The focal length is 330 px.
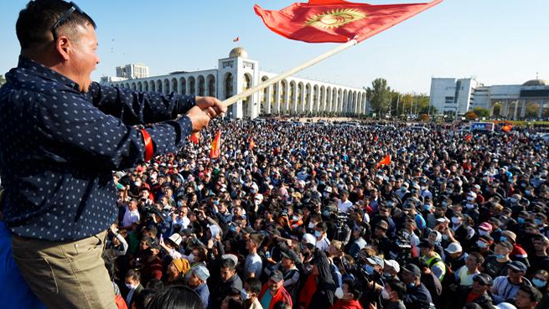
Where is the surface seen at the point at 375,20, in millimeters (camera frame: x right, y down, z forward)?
(1374, -1827, 4507)

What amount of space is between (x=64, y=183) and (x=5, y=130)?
305 millimetres

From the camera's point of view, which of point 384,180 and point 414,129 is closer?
point 384,180

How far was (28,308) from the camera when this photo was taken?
155 centimetres

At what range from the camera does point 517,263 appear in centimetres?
444

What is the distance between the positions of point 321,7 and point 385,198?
258 inches

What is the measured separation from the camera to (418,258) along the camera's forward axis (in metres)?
5.01

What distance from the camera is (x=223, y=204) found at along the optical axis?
802 cm

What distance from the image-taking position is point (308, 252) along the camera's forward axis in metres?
5.54

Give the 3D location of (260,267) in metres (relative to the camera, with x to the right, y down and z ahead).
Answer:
(-0.22, 1.77, 5.11)

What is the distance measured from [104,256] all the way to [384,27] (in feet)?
14.9

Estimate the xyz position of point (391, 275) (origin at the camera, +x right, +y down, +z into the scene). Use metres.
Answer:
(1.55, 1.61, 4.30)

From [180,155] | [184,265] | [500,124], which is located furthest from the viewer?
[500,124]

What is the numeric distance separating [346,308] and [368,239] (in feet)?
10.8

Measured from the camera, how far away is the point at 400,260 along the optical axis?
202 inches

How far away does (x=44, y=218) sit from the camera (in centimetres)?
136

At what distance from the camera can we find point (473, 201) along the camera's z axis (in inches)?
366

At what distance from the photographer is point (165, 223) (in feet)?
23.1

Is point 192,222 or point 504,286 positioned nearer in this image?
point 504,286

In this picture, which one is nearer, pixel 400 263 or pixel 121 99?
pixel 121 99

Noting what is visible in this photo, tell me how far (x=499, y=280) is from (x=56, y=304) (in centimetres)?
533

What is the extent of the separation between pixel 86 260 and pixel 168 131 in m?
0.69

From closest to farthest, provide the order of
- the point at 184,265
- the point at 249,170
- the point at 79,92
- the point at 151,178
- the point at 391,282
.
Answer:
the point at 79,92
the point at 391,282
the point at 184,265
the point at 151,178
the point at 249,170
